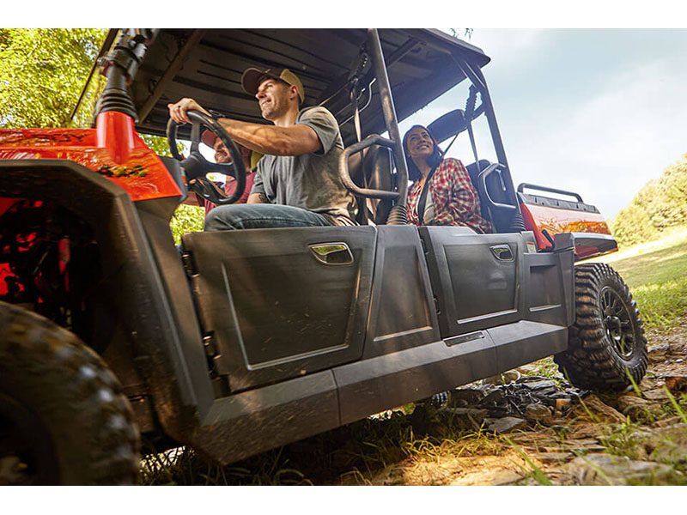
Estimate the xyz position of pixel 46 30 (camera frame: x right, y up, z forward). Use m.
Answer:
(-1.48, 1.13, 1.88)

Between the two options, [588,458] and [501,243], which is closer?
[588,458]

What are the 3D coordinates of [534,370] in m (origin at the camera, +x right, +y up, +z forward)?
(1.39, -0.82, 2.75)

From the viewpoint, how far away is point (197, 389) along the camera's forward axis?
34.6 inches

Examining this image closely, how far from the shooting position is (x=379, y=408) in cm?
113

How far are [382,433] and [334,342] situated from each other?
2.71 ft

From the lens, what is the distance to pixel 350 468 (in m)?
1.46

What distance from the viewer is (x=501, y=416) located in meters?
1.87

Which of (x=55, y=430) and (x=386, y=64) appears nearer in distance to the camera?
(x=55, y=430)

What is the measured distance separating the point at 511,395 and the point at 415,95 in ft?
6.22

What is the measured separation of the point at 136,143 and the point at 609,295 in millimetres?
2380

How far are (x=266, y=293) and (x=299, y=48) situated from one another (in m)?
1.47

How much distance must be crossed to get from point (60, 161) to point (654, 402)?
2376mm

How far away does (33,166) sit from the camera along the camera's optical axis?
758 millimetres

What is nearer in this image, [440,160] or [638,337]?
[638,337]

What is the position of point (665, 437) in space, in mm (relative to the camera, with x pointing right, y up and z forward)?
(1036, -578, 1215)

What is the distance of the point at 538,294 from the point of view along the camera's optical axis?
1.84m

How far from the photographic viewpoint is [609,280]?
2.14m

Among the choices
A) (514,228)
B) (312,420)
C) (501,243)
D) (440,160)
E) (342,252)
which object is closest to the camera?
(312,420)

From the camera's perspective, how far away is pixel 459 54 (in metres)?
2.03

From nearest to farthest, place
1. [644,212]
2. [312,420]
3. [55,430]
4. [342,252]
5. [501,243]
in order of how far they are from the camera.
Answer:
[55,430], [312,420], [342,252], [501,243], [644,212]

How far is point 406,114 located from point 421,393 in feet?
6.32

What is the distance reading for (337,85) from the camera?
2.18m
